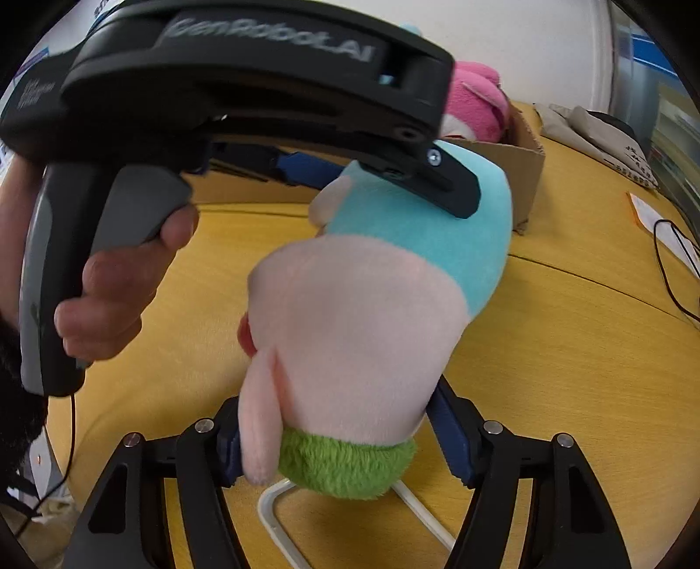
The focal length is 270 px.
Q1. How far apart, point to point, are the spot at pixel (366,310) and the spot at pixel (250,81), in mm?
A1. Around 68 mm

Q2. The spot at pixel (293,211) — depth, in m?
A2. Around 0.259 m

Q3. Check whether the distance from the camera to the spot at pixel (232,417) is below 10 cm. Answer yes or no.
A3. Yes

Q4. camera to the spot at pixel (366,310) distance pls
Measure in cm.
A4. Around 8.2 cm

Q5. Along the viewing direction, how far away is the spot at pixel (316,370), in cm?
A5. Around 8.2 cm

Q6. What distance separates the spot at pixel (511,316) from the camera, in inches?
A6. Around 6.1 in

